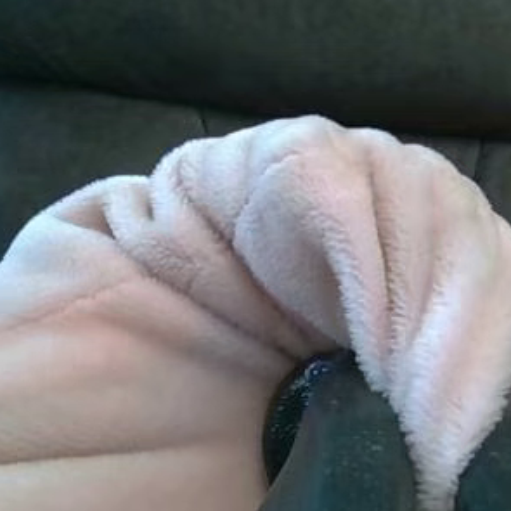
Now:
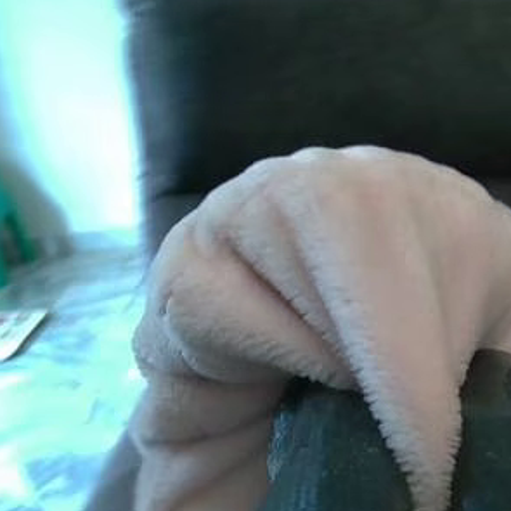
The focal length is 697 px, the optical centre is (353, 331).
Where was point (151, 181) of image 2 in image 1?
out of view
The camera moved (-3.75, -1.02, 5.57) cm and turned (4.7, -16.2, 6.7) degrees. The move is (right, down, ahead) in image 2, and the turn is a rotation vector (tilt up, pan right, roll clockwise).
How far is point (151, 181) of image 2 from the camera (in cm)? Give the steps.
Match in image 1: out of view, so can't triangulate
Depth ~ 65.2 cm
